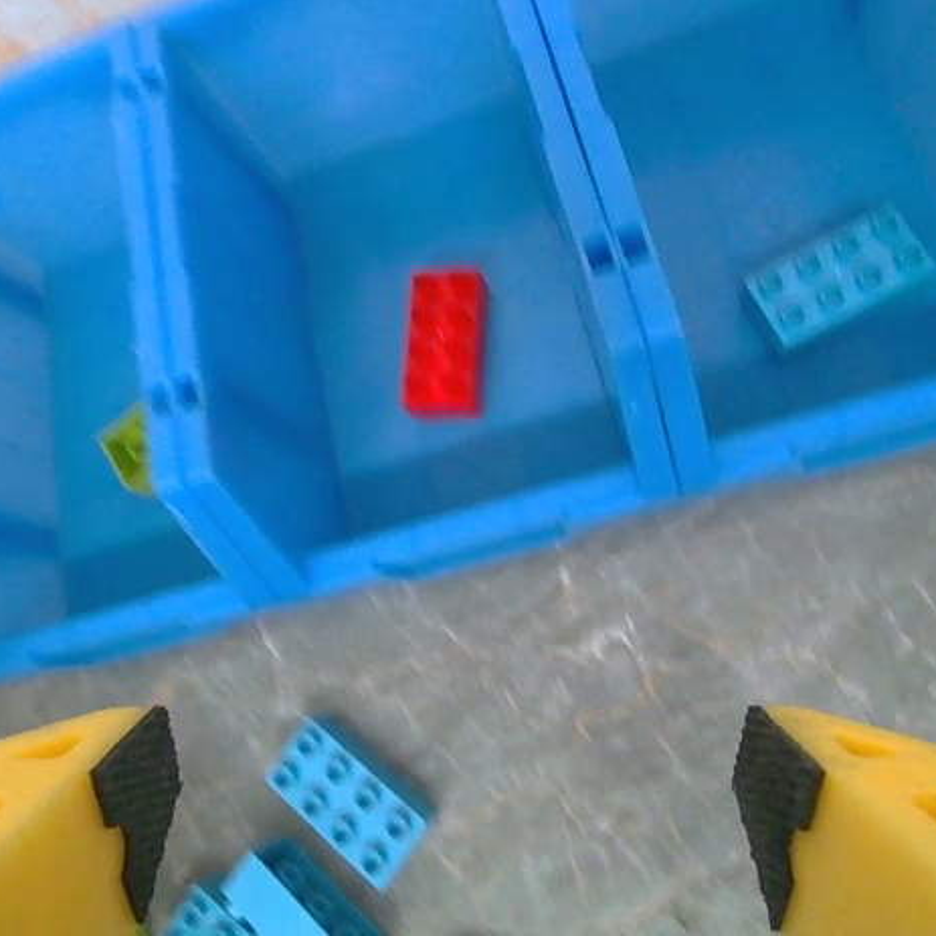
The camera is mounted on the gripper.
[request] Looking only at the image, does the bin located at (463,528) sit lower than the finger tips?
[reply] no
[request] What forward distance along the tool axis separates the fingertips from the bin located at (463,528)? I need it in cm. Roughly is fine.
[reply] 18 cm
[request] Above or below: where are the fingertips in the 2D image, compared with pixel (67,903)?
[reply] above
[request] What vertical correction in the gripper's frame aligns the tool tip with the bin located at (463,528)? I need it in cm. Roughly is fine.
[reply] 8 cm down
